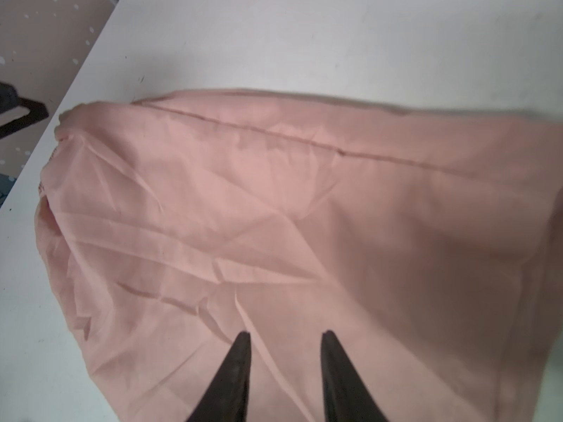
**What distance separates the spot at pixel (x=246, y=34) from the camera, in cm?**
About 31.8 cm.

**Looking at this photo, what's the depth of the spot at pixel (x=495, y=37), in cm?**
About 19.3 cm.

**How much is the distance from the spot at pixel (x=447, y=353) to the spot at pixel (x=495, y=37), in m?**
About 0.238 m.

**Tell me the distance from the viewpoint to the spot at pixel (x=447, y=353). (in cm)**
About 14.7 cm.

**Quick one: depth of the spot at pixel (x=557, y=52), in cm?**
About 17.2 cm.

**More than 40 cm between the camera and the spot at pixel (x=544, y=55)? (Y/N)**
N.

